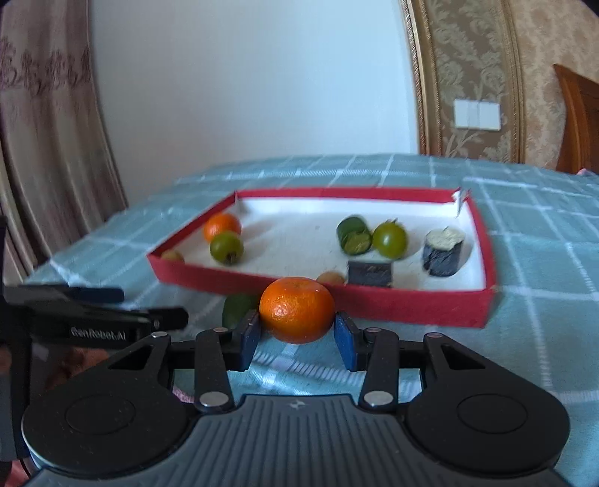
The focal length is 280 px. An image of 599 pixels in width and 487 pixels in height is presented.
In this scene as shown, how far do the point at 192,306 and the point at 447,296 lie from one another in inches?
8.16

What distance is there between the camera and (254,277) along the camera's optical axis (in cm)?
20.6

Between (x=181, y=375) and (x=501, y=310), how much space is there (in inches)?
9.38

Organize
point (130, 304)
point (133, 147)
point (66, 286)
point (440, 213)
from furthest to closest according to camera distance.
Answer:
point (133, 147) > point (440, 213) > point (130, 304) > point (66, 286)

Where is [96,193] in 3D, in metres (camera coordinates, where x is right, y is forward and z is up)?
(-0.864, 0.962, 0.244)

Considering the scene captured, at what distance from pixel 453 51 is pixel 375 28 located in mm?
262

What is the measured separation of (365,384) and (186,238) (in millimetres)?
304

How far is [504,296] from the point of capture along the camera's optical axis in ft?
0.592

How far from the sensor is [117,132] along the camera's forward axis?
0.958 metres

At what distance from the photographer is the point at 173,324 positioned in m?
0.185

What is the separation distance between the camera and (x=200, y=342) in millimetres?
84

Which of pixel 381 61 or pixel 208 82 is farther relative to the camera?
pixel 208 82

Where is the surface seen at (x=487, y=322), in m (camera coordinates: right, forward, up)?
(0.138, 0.164, -0.052)

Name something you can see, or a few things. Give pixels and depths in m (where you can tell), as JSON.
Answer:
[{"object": "orange", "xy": [297, 309], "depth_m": 0.123}, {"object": "red box", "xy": [412, 309], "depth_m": 0.169}, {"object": "checked teal bedspread", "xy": [543, 337]}]

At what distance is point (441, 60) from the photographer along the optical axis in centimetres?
61.3

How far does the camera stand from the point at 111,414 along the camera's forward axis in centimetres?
4.2

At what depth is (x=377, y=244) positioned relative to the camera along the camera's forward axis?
0.811 feet
